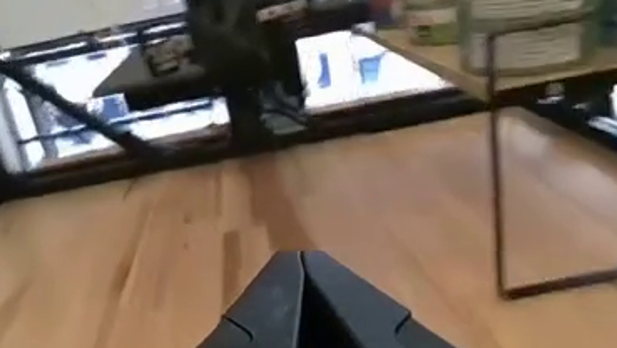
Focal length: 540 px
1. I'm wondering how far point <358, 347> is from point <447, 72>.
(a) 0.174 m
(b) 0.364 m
b
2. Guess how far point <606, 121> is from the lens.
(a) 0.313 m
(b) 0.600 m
b
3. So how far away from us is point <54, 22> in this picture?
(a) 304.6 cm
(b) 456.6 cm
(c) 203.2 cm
a
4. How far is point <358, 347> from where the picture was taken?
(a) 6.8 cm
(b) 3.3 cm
a
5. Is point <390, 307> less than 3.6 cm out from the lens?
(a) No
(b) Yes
a
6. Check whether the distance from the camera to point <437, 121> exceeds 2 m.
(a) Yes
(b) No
b
